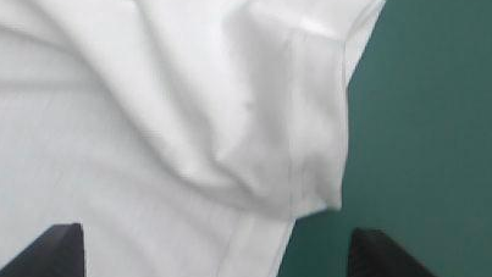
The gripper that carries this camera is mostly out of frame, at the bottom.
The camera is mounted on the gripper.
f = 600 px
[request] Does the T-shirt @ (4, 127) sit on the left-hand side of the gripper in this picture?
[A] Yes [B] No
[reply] A
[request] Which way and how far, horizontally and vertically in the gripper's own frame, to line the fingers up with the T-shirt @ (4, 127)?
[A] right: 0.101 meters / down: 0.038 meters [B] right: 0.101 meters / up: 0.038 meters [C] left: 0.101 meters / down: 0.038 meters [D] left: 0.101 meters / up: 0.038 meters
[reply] C
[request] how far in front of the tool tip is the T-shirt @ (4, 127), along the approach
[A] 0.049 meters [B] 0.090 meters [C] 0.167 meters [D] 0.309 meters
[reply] C
